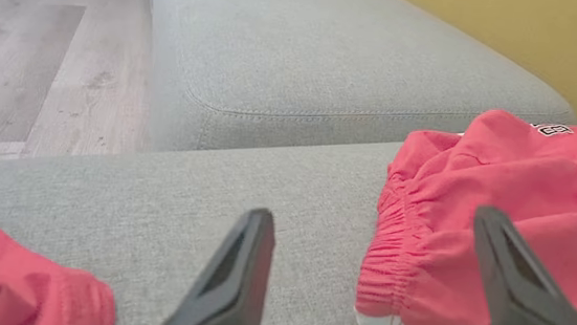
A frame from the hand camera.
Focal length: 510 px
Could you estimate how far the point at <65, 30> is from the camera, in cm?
That's 186.3 cm.
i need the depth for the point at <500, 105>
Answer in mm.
It's roughly 635 mm from the lens.
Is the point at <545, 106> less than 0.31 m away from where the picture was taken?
No
